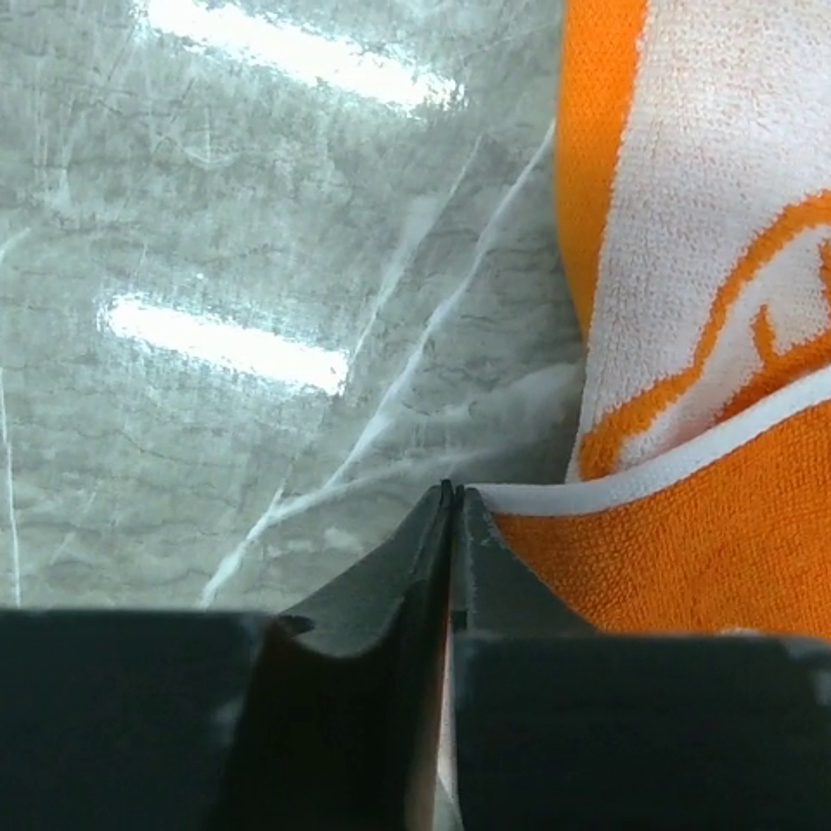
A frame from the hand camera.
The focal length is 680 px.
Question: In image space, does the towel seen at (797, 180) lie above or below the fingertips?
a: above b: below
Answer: a

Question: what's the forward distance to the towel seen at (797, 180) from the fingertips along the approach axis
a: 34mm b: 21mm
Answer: a

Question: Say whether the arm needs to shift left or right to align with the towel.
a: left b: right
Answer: b

